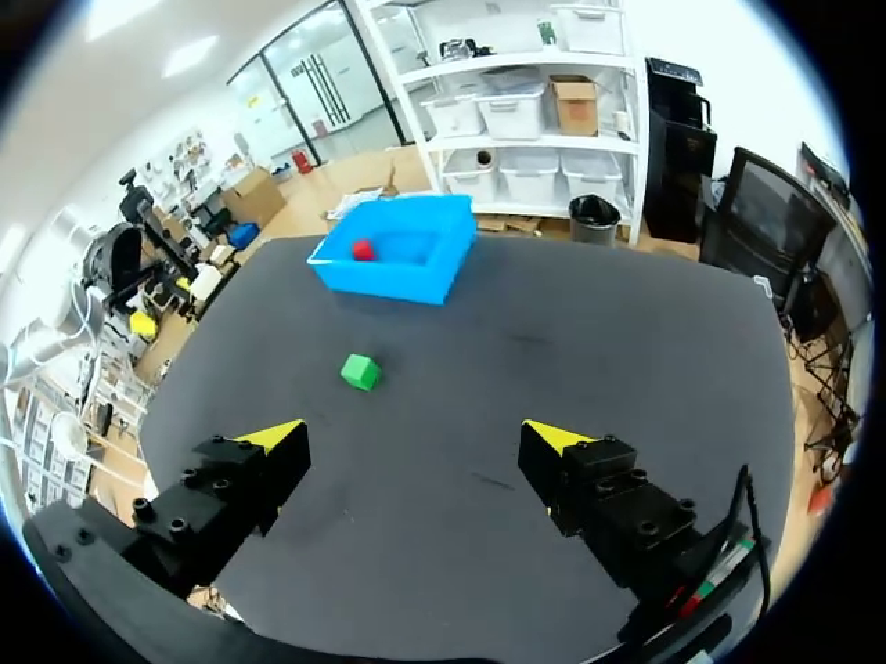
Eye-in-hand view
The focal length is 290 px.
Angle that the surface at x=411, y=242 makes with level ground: 3°
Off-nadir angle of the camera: 38°
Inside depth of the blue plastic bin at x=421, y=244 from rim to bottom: 3 in
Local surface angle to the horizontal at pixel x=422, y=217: 85°
